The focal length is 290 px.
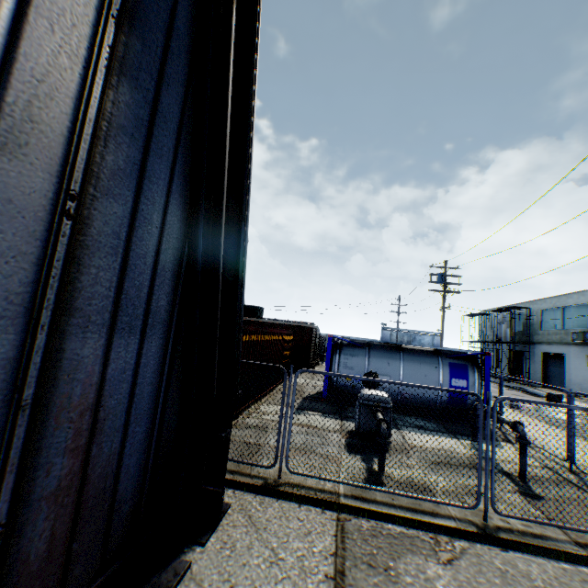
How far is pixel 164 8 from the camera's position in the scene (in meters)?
2.38

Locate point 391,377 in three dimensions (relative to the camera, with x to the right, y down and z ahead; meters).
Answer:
(4.33, 3.68, 13.00)

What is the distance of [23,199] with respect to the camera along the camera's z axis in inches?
58.7

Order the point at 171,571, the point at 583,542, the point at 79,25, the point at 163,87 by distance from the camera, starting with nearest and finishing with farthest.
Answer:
the point at 79,25 < the point at 163,87 < the point at 171,571 < the point at 583,542

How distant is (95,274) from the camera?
1954 millimetres

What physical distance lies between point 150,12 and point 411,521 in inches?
290

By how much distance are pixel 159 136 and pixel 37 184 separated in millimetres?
1187

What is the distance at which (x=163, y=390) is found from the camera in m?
2.84

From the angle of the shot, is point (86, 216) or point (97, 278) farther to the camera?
point (97, 278)

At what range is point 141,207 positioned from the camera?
91.2 inches

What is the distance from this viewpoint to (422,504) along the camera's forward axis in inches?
217

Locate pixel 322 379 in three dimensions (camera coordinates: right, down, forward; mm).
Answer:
(1873, 5743, 19656)

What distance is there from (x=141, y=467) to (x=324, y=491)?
4.17m

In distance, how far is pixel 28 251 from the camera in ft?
5.03

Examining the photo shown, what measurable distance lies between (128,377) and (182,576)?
2055 mm

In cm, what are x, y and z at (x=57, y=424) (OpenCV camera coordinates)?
(-144, 80, 179)

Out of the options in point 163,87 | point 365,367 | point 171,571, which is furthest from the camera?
point 365,367

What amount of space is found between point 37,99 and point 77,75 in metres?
0.34

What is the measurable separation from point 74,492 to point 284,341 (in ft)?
46.2

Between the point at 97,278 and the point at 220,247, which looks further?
the point at 220,247

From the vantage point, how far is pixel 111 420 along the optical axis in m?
2.22

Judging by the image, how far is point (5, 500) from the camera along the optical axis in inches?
60.5
